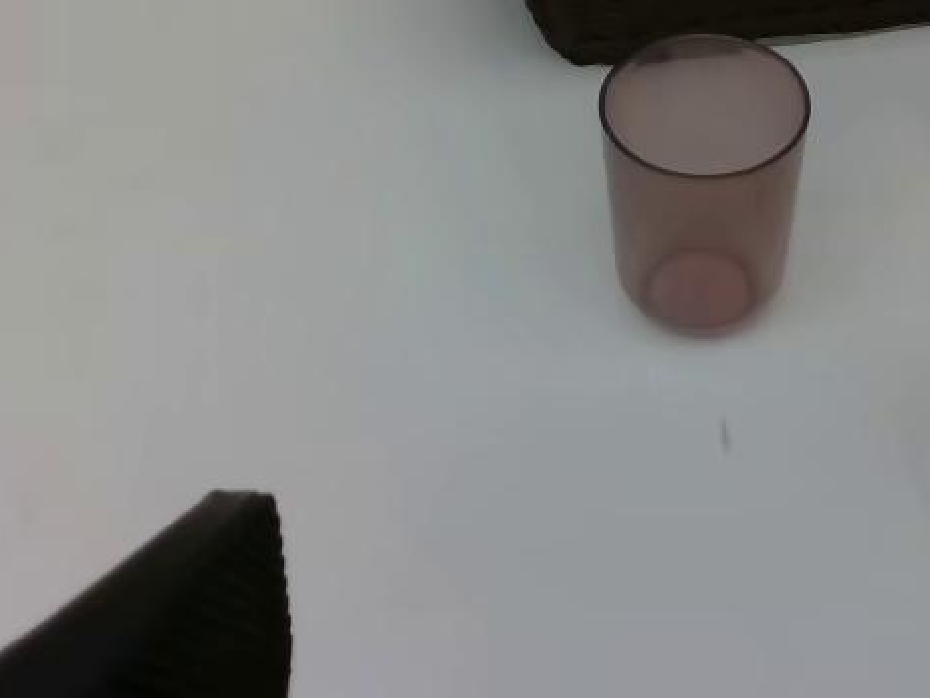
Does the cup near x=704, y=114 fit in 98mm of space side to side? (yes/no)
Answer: yes
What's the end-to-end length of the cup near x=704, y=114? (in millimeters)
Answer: 109mm
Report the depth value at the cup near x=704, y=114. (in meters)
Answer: 0.428m
